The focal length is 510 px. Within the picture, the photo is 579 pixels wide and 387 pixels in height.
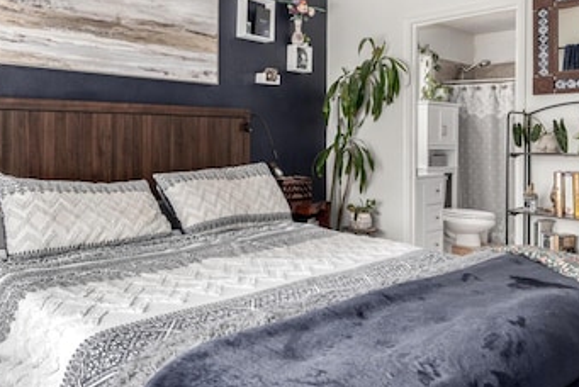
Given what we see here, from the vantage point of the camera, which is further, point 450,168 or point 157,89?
point 450,168

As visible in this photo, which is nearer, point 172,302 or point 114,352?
point 114,352

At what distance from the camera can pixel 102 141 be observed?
2.87 meters

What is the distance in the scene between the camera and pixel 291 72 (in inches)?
166

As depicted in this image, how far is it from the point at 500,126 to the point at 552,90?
2168 millimetres

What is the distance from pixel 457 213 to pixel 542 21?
7.34 ft

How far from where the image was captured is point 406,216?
432 centimetres

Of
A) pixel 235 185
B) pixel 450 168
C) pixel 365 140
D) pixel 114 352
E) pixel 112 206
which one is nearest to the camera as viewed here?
pixel 114 352

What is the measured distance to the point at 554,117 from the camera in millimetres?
3720

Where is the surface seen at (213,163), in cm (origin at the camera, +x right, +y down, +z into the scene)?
(-54, -21, 354)

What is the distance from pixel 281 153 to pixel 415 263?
2.06 m

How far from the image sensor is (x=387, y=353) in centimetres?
130

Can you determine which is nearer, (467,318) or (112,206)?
(467,318)

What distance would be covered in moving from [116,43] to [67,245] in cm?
142

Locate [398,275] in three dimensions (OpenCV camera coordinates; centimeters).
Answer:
(39, 30, 212)

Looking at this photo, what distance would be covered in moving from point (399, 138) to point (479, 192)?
85.1 inches

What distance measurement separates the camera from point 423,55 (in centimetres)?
520

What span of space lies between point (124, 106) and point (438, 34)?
12.5ft

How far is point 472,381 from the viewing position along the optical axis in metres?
1.26

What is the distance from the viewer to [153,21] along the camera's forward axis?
3.15 meters

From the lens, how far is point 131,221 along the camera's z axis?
2.43m

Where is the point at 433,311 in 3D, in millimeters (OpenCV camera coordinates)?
(396, 329, 1635)

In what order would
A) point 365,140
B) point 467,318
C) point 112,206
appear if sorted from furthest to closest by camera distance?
point 365,140 > point 112,206 > point 467,318
